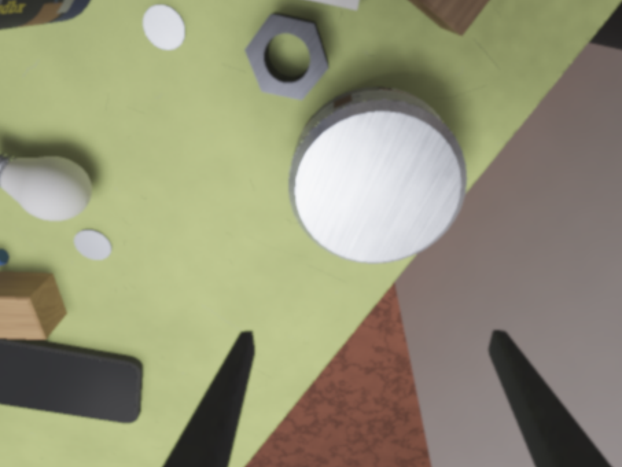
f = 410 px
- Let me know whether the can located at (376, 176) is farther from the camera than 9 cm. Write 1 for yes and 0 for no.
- 1
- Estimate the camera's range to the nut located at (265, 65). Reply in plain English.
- 18.5 cm from the camera.
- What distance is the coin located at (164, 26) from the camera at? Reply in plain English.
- Around 19.2 cm.
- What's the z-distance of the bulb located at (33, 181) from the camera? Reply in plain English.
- Close to 20.5 cm.
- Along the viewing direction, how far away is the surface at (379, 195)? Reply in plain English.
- Approximately 19.3 cm.
